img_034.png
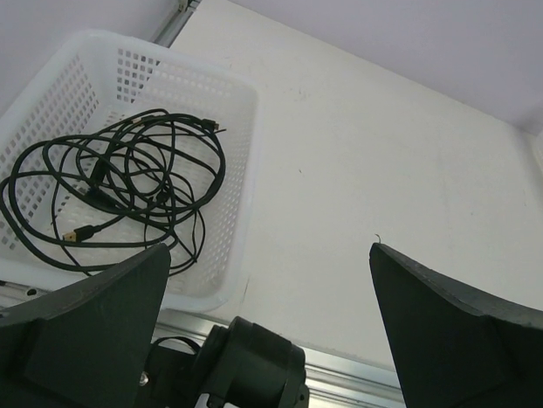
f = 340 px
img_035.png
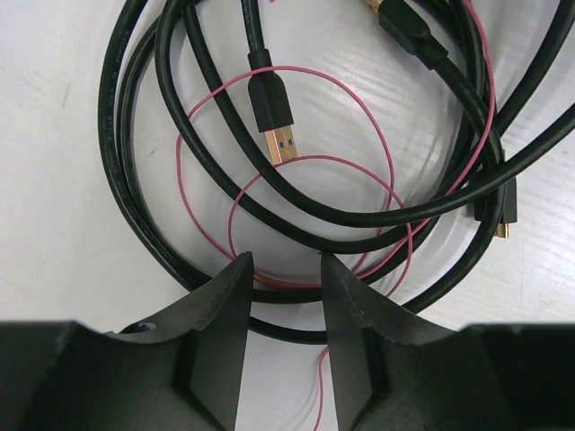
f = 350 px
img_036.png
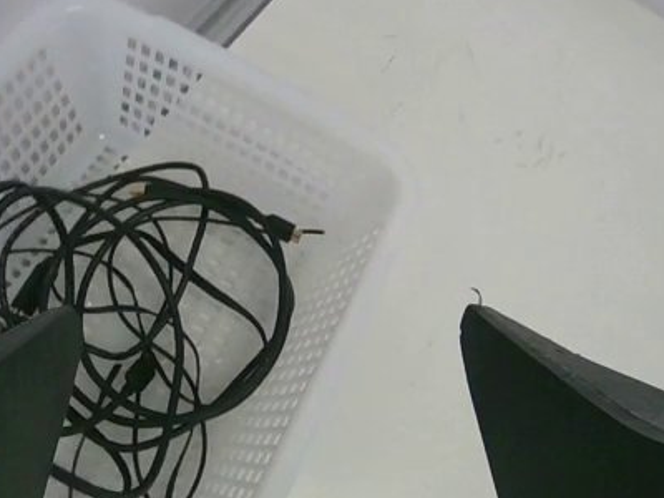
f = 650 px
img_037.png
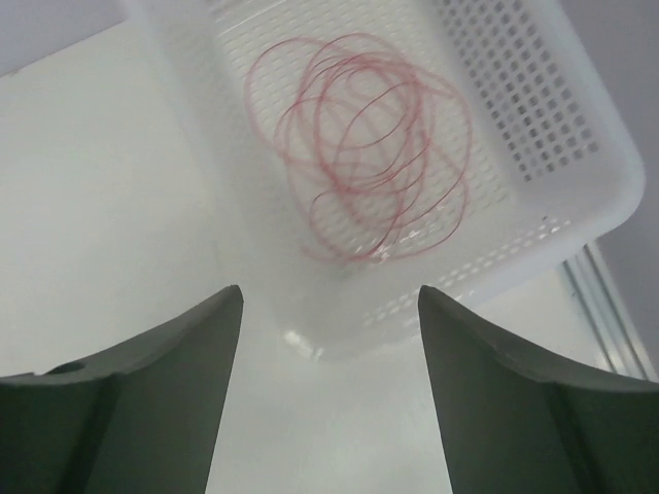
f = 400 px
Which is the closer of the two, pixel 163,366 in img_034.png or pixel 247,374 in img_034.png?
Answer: pixel 247,374 in img_034.png
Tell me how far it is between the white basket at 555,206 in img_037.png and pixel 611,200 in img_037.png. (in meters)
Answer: 0.043
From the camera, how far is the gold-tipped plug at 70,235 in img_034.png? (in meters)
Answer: 0.367
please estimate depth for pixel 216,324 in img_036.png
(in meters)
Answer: 0.439
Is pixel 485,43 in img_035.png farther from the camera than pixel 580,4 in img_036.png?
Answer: Nope
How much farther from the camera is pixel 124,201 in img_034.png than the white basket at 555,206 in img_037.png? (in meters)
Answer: 0.113
